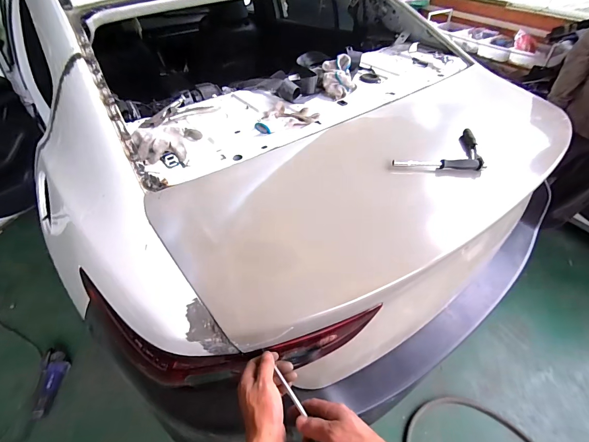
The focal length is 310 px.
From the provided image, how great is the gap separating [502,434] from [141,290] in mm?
1433

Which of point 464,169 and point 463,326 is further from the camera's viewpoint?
point 463,326

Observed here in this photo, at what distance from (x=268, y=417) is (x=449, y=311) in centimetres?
63.5

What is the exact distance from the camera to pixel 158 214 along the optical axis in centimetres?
59.4

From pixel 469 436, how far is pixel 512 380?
0.378 meters

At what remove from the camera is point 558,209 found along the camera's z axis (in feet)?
5.659

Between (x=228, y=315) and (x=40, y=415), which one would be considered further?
(x=40, y=415)

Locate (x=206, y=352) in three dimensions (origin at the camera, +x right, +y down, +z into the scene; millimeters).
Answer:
(-143, 213, 493)

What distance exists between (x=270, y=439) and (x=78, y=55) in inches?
36.01

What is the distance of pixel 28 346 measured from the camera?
1.475m

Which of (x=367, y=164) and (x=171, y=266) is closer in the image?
(x=171, y=266)

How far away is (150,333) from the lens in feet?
1.674

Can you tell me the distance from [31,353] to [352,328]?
1670 millimetres

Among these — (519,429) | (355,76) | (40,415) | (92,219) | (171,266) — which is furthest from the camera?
(40,415)

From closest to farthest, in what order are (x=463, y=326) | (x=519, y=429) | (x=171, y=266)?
(x=171, y=266) → (x=463, y=326) → (x=519, y=429)

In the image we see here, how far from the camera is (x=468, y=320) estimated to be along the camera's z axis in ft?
2.705

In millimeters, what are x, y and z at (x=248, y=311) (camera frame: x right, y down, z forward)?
(-76, 148, 499)

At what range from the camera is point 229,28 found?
2.014 metres

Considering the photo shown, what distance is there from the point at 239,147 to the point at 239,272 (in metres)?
0.353

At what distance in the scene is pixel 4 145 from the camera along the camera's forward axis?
1465mm

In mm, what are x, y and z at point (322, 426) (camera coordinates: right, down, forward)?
(35, 260, 387)

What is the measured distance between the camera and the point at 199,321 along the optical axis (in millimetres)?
493

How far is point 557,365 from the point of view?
4.630 feet
